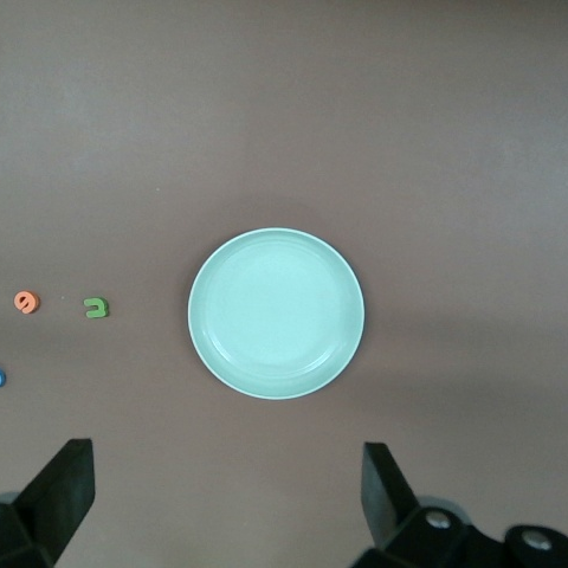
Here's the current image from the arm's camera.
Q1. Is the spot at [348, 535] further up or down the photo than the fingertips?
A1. down

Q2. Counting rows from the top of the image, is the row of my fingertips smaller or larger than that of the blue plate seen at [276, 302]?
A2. larger

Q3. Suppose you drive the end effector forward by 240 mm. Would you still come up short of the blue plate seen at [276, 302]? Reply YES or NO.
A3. YES

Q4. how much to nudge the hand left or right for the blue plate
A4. 31 mm to the right

